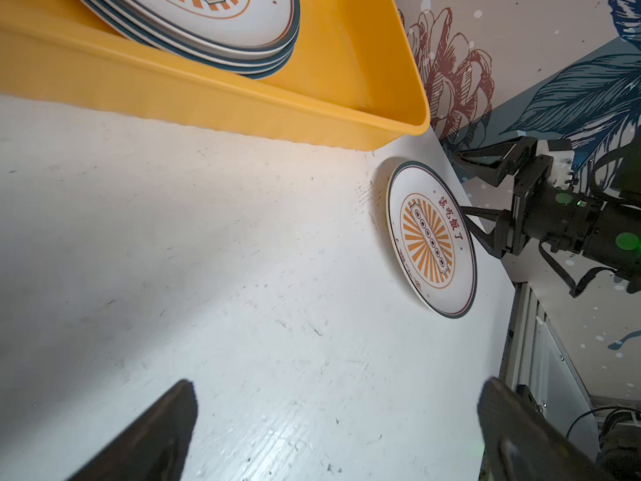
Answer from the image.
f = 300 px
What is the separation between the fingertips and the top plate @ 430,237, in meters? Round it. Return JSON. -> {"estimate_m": 0.30}
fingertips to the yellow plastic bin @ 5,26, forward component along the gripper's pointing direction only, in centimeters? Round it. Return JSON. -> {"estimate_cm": 6}
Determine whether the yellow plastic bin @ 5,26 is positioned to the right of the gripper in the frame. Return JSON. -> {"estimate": false}
